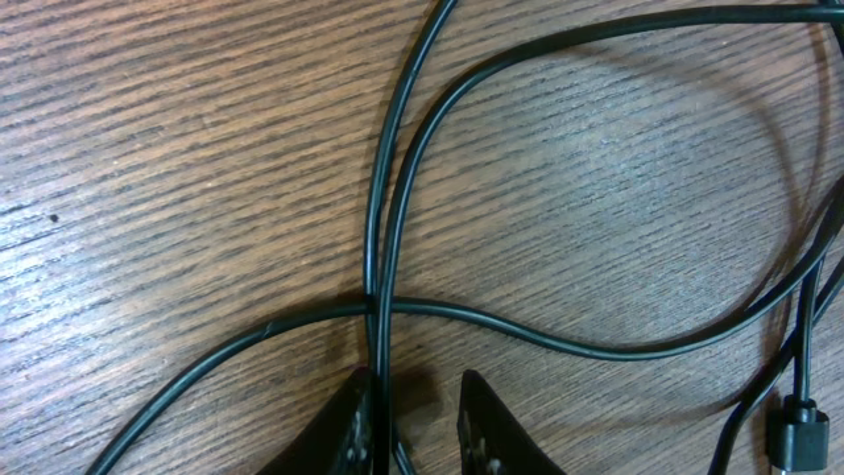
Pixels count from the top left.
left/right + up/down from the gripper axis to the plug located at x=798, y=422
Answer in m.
Right 0.115 metres, down 0.034 metres.

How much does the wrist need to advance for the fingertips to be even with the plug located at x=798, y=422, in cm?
2.0 centimetres.

